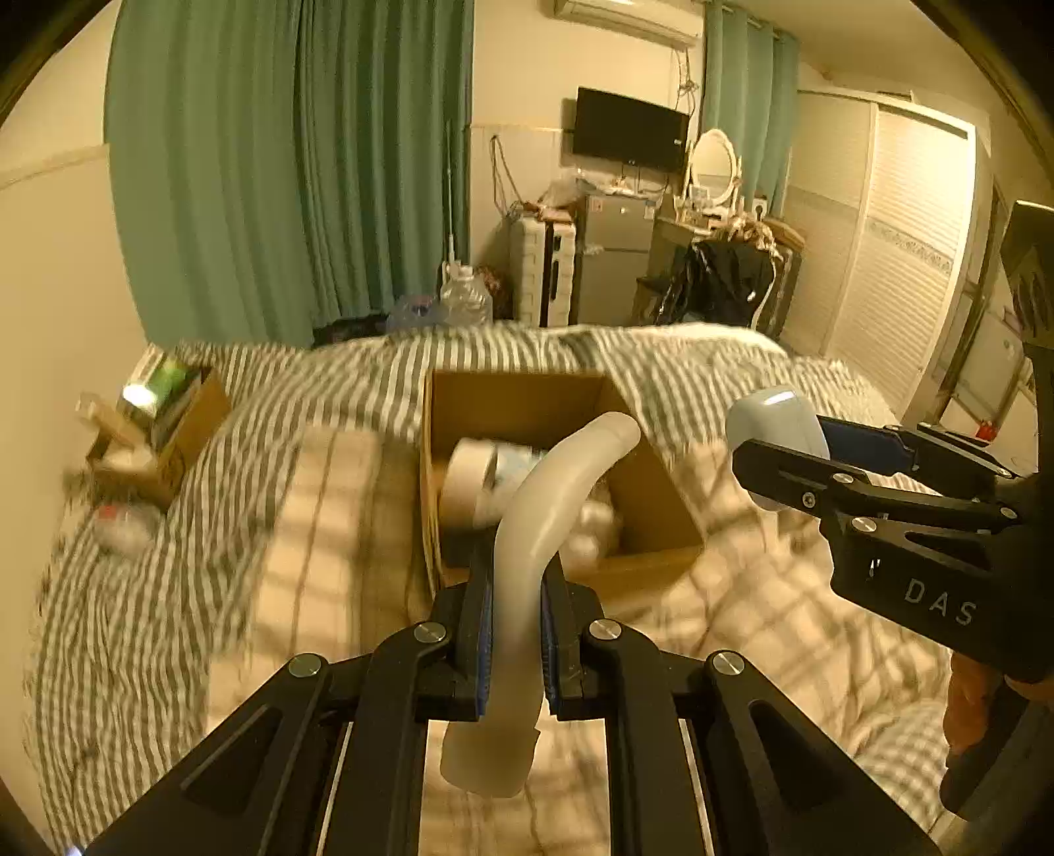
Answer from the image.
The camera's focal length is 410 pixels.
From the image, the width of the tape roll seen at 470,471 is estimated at 1.5 inches.
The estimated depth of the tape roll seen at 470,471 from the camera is 12.6 inches.
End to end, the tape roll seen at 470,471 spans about 3.0 inches.
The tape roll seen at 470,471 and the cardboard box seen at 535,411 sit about 5.0 inches from each other.
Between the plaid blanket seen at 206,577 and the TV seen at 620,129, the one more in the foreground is the plaid blanket.
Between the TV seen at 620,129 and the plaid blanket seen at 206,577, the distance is 100.6 inches.
